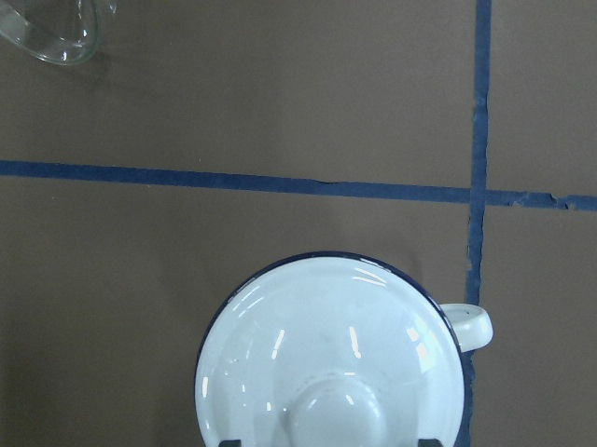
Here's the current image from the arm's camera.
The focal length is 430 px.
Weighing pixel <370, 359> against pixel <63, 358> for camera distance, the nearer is pixel <370, 359>.
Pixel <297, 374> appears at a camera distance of 7.3 inches.
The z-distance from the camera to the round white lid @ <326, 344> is 7.3 inches.
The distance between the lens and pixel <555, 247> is 10.9 inches.
